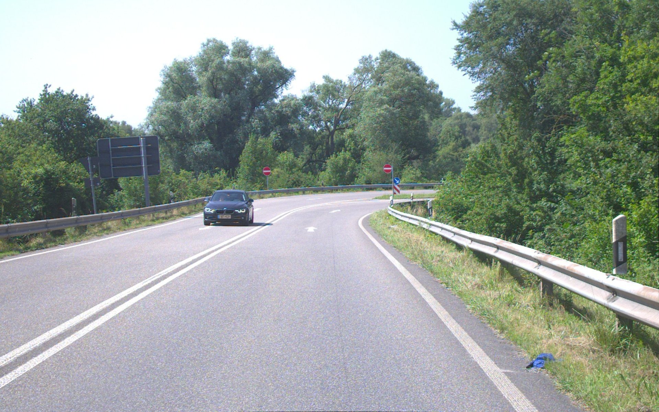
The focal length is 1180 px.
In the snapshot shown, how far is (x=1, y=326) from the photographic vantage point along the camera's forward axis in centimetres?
1270

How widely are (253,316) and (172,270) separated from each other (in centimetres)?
731

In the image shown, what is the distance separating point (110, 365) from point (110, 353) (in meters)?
0.65

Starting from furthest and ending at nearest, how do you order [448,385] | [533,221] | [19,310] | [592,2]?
1. [592,2]
2. [533,221]
3. [19,310]
4. [448,385]

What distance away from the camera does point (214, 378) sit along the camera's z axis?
30.8 feet

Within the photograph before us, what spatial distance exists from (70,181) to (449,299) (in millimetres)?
42318

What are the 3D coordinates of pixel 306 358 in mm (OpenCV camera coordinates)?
(-183, 1384, 10465)

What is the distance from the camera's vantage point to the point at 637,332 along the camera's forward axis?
10.6 m

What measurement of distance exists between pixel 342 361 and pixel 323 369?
0.58m

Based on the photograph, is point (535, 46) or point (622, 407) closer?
point (622, 407)

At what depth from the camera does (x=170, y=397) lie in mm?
8530

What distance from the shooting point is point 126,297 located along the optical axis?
15.8 metres

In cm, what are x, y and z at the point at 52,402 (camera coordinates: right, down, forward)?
(-194, 140, 829)

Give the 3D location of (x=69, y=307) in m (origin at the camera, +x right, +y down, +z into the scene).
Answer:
(-3.19, 1.30, 14.55)

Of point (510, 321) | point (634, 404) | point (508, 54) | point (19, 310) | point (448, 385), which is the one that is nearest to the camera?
point (634, 404)

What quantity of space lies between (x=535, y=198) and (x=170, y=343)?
32427 mm

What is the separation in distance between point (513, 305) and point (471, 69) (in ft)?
184

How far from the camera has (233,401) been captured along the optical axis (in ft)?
27.6

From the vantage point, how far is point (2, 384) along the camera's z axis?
9.01m

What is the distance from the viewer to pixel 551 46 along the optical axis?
67.5 metres

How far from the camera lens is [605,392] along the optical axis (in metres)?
8.20

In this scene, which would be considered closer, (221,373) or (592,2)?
(221,373)

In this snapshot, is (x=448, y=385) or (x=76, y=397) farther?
(x=448, y=385)
